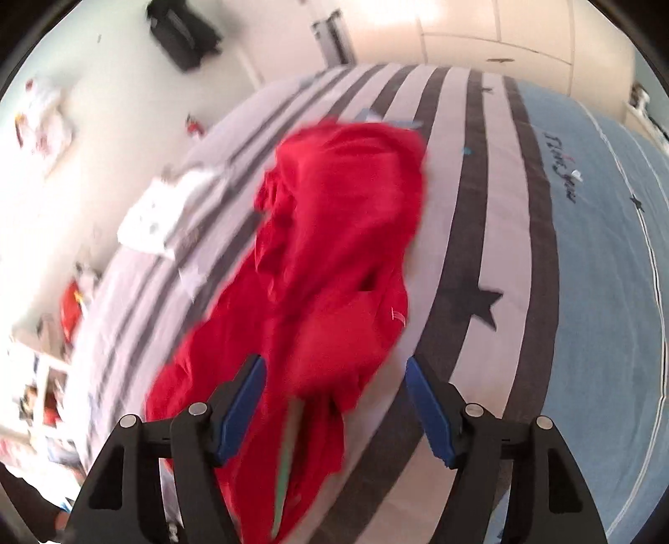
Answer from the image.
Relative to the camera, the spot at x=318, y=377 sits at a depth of 19.4 centimeters.
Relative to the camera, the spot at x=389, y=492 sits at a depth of 19.6 centimeters.
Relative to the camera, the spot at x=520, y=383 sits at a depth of 20.0 centimeters.
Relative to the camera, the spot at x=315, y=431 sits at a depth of 20.9 centimeters.
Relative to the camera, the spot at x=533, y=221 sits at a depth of 26.5 centimeters.
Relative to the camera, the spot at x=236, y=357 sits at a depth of 25.5 centimeters.
